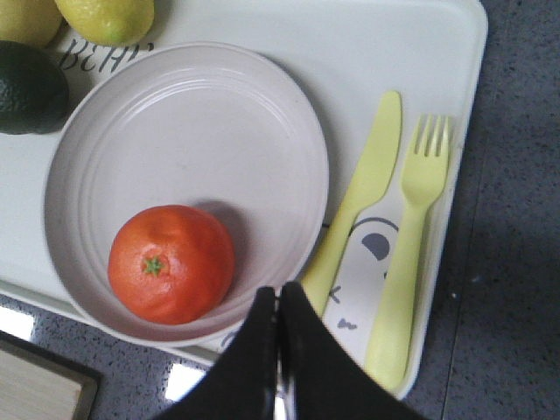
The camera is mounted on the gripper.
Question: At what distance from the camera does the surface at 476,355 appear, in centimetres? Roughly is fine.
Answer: 24

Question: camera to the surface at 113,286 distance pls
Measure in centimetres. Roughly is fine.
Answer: 24

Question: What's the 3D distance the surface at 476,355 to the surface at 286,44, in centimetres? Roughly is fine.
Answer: 23

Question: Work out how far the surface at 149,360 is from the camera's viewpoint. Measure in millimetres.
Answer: 284

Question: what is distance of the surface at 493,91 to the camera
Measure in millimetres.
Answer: 268

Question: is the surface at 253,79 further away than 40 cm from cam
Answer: No

